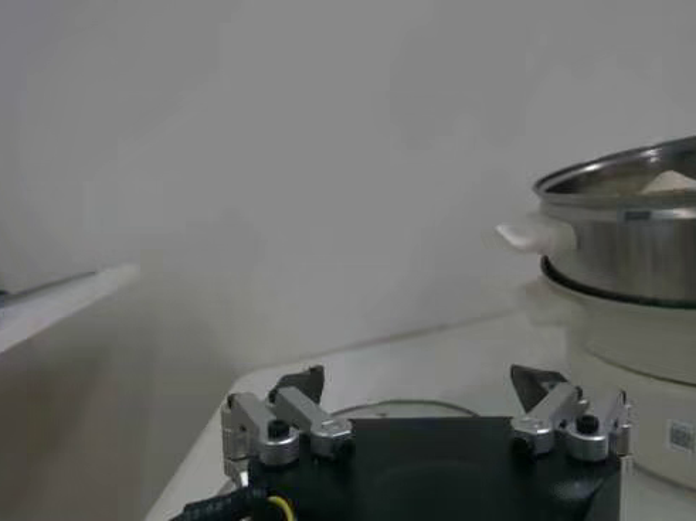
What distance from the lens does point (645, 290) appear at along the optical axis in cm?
27.4

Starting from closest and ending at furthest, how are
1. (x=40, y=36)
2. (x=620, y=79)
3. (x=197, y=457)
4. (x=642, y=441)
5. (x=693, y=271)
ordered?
1. (x=693, y=271)
2. (x=642, y=441)
3. (x=197, y=457)
4. (x=620, y=79)
5. (x=40, y=36)

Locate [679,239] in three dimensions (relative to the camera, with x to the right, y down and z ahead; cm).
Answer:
(19.1, -1.2, 24.8)

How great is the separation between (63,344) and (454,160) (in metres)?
0.654

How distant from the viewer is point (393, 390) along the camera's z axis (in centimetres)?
56.2

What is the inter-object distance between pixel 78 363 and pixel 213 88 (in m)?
0.471

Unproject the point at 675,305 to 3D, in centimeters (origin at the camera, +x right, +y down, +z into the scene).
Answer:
(19.8, 2.7, 26.2)

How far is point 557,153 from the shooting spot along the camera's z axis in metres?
0.628

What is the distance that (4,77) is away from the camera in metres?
0.671

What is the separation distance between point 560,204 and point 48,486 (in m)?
0.915

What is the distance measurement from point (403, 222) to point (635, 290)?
0.411 meters

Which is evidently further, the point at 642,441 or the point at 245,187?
the point at 245,187

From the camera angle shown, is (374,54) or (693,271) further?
(374,54)

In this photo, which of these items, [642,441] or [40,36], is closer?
[642,441]

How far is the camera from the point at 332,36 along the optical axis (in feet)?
2.041

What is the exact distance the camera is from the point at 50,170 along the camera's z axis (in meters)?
0.696

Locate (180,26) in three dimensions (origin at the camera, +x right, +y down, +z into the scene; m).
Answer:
(-0.218, -0.309, 0.637)

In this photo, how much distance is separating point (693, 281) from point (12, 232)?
0.834 meters

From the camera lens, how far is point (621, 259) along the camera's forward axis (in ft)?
0.928

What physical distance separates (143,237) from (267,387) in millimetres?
283

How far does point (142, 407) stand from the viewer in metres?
0.772

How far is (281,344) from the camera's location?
0.731 meters

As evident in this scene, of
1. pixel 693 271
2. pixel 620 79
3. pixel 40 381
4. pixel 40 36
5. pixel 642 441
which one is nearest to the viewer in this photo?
pixel 693 271
